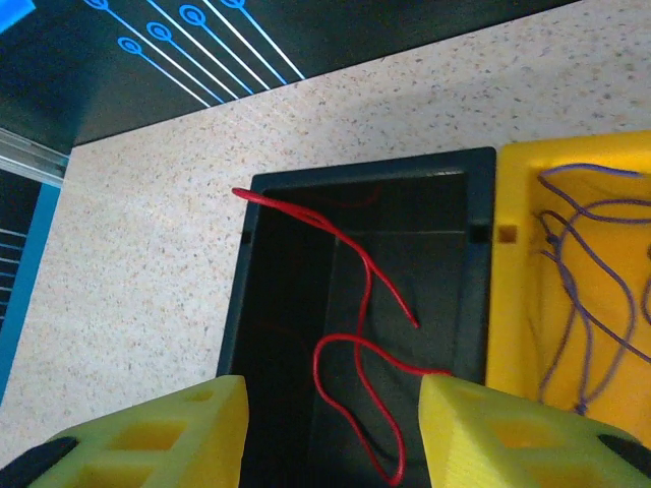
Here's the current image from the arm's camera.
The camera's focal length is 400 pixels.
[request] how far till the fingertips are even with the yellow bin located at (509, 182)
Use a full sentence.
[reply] The fingertips would come level with the yellow bin located at (509, 182) after a forward move of 2.7 in.
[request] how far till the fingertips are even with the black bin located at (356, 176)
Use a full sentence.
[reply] The fingertips would come level with the black bin located at (356, 176) after a forward move of 4.1 in.
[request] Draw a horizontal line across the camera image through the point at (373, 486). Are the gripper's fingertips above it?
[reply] Yes.
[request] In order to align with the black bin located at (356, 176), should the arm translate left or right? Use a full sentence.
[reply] To line up with the black bin located at (356, 176), the gripper must shift right.
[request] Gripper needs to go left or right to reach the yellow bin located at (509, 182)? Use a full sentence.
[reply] Relative to the gripper, the yellow bin located at (509, 182) is on the right.
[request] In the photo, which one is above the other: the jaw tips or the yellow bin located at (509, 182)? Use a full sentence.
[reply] The yellow bin located at (509, 182) appears above the jaw tips in the photo.
